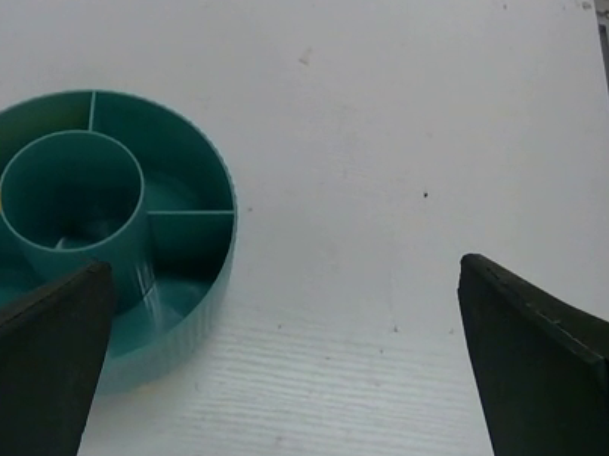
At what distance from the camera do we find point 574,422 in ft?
0.282

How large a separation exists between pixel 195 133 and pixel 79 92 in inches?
2.56

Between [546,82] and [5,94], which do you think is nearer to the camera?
[5,94]

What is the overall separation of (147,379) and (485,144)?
0.994 feet

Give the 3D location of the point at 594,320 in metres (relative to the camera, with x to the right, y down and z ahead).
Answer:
(0.048, 0.015, 0.099)

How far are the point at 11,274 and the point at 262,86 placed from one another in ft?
0.734

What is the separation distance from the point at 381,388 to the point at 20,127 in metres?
0.254

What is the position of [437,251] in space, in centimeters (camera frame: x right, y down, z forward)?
(9.2, 1.6, 41.5)

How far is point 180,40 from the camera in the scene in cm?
46.2

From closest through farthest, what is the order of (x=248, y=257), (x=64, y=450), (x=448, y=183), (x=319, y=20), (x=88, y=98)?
(x=64, y=450)
(x=88, y=98)
(x=248, y=257)
(x=448, y=183)
(x=319, y=20)

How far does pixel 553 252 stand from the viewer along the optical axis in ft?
1.412

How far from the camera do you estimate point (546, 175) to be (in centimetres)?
46.1

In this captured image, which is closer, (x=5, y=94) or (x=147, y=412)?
(x=147, y=412)

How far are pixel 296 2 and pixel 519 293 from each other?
1.448ft

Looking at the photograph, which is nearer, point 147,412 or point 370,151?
point 147,412

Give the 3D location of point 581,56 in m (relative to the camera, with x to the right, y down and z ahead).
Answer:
(0.251, -0.156, 0.530)

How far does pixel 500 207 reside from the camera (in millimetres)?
440

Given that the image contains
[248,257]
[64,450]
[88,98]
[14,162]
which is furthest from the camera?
[248,257]

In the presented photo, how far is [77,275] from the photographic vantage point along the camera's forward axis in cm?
13.0

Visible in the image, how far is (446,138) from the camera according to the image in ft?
1.514

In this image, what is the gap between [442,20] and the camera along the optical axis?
0.520m

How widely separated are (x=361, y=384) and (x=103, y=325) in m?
0.250

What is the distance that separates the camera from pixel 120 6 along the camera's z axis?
1.534ft
